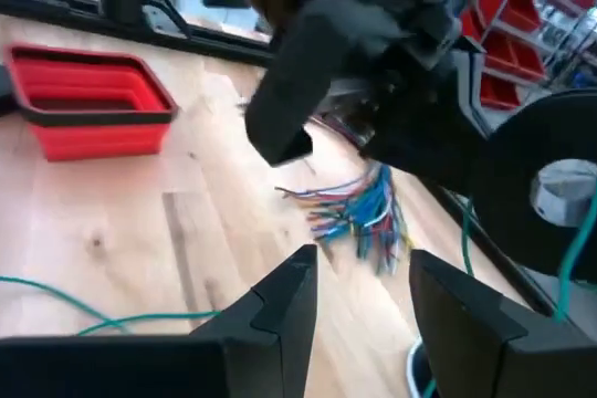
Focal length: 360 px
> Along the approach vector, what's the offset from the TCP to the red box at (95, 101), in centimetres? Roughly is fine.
The red box at (95, 101): 29 centimetres.
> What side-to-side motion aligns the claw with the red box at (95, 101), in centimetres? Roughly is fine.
Probably 26 centimetres to the left.
